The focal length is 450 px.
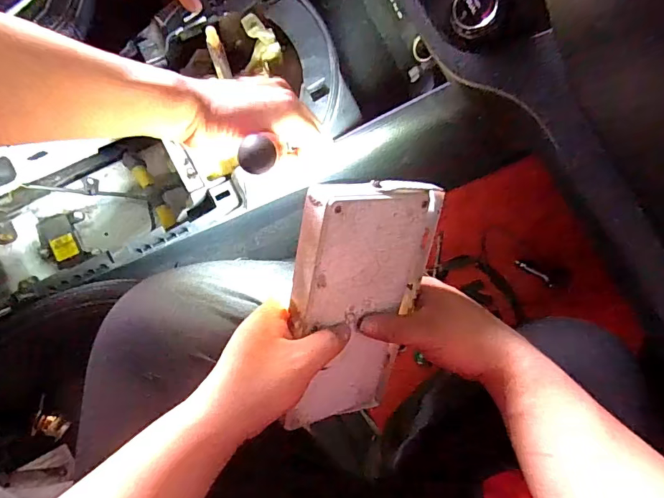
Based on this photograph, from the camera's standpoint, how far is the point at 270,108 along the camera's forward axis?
33.0 cm

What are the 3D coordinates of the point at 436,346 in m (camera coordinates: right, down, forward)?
(0.082, 0.078, 0.366)

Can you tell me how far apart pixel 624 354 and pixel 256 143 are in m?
0.371

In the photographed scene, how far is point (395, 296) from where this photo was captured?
1.277 ft

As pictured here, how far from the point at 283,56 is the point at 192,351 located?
347 millimetres

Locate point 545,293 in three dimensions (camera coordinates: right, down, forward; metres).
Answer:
(0.392, 0.085, 0.881)

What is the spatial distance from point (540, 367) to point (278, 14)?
1.319 feet

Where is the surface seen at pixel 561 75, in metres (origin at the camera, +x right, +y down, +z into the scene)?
(0.156, -0.119, 0.331)

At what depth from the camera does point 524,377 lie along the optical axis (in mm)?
364

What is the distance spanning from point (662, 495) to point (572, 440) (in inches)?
2.22

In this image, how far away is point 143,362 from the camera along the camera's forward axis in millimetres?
345

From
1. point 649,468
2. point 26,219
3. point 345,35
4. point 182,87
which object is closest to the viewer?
point 182,87

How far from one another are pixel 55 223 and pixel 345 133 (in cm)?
52.6

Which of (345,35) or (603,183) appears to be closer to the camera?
(603,183)

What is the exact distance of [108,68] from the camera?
0.257 metres

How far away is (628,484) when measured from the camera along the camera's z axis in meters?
0.326

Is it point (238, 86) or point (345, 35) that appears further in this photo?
point (345, 35)

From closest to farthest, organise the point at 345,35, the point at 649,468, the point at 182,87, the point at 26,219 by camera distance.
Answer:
the point at 182,87 < the point at 649,468 < the point at 345,35 < the point at 26,219

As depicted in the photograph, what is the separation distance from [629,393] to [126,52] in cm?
60.9

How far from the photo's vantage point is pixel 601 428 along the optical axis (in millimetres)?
350

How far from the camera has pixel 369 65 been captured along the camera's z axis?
0.508 meters

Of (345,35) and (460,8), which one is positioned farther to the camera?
(345,35)

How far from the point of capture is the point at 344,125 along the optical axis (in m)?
0.464
